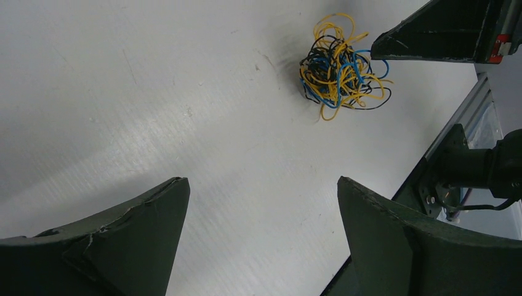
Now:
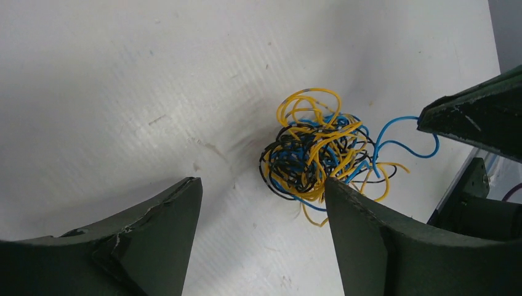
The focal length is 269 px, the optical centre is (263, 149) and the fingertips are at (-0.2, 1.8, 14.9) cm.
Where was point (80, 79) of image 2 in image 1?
out of view
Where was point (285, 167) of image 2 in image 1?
[317, 66]
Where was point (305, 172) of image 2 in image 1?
[329, 68]
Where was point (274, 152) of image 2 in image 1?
[310, 59]
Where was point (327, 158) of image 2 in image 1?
[344, 58]
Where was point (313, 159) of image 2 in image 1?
[335, 58]
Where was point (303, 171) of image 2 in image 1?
[329, 67]
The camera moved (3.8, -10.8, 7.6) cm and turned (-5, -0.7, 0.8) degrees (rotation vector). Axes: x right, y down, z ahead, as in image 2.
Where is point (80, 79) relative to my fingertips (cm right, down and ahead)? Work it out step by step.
Match in image 1: out of view, so can't triangulate
Depth by eye ≈ 13.3 cm
Right of the camera = (x - centre x) * depth / focal length = (80 - 263) * 13.3 / 269 = -9.0 cm
Down from the camera = (y - centre y) * depth / focal length = (79 - 149) * 13.3 / 269 = -3.5 cm
Offset = (right, down, depth) - fingertips = (-9.0, -3.5, 13.3) - (-0.2, 1.8, 14.9) = (-8.8, -5.3, -1.6) cm
Between the fingers? no
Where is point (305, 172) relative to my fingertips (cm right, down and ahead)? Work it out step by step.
Match in image 1: (329, 68)
Lens distortion: small
With the camera's turn undone = (329, 68) rotated by (5, 0.7, -0.8) degrees = (333, 40)
Shift in y = 40 - 172 = -132 px
Pixels from centre = 40 - 149 = -109 px
Depth = (focal length * move down - pixels from centre * move ahead) / shift = (269 * (-10.8) - (-109) * 7.6) / (-132) = (-2905.2 - (-828.4)) / (-132) = -2076.8 / (-132) = 15.7 cm
Right of the camera = (x - centre x) * depth / focal length = (305 - 263) * 15.7 / 269 = 2.5 cm
Down from the camera = (y - centre y) * depth / focal length = (172 - 149) * 15.7 / 269 = 1.3 cm
Offset = (right, down, depth) - fingertips = (2.5, 1.3, 15.7) - (-0.2, 1.8, 14.9) = (2.7, -0.5, 0.8) cm
Between the fingers? maybe
